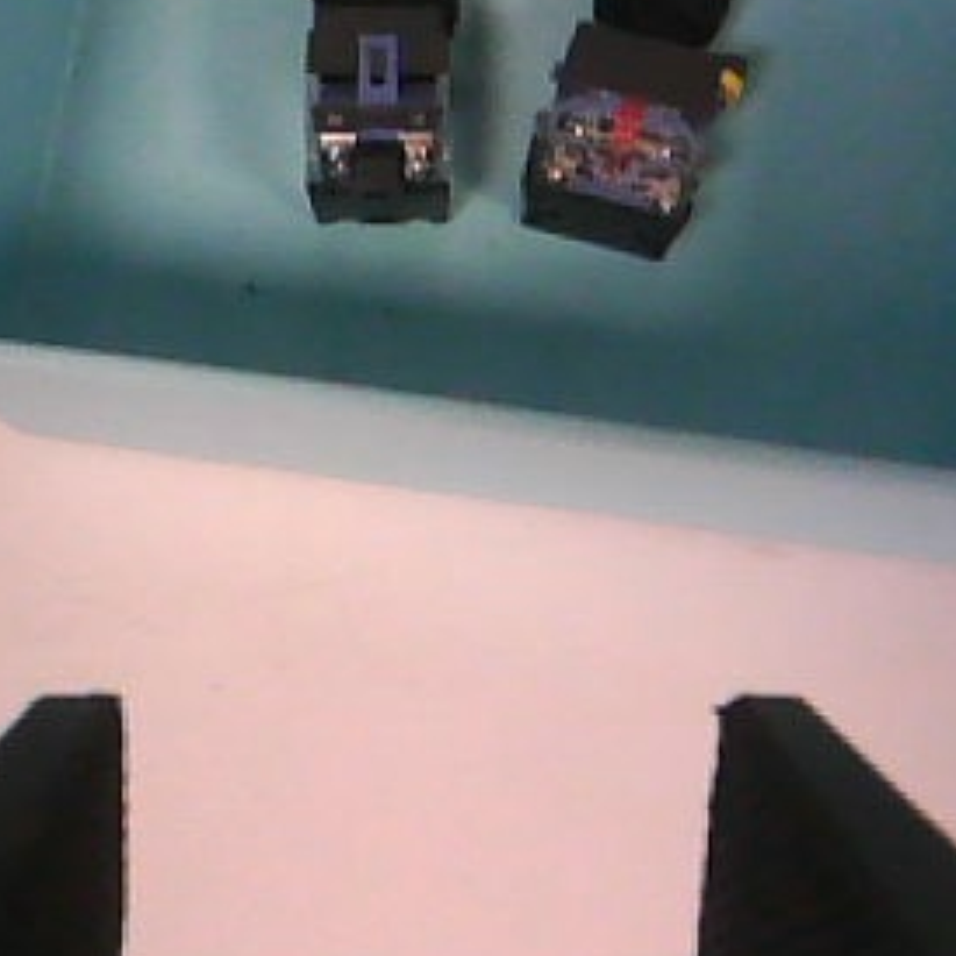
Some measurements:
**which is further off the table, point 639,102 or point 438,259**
point 639,102

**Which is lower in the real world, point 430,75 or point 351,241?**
point 351,241

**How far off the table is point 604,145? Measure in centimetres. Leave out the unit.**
3.1

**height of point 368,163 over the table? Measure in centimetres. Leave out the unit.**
3.6

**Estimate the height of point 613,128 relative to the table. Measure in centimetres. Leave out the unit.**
3.2

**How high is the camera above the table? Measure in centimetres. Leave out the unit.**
36.8

